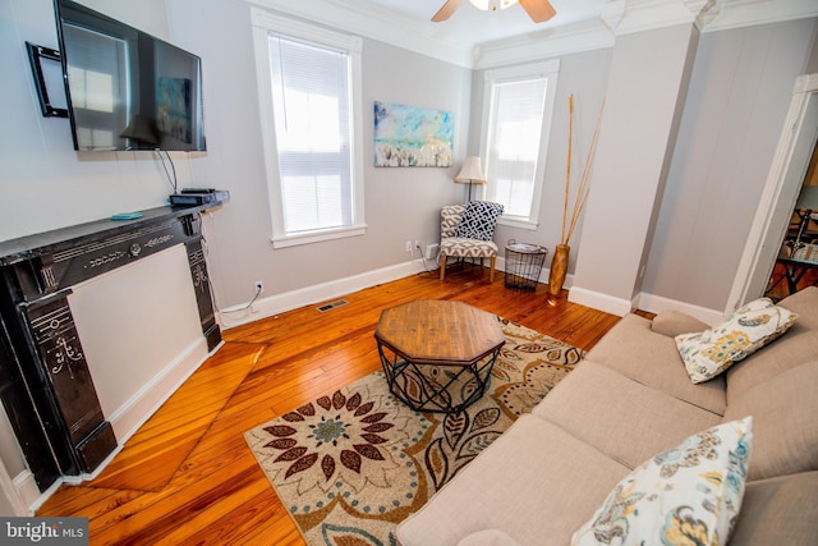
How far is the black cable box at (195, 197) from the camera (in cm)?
228.6
